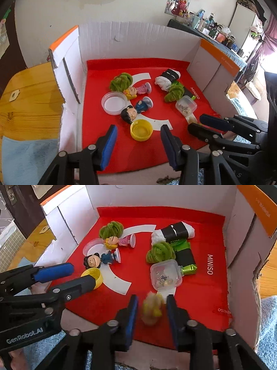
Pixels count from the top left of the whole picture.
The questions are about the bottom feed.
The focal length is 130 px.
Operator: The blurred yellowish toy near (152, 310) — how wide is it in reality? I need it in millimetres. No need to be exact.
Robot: 21
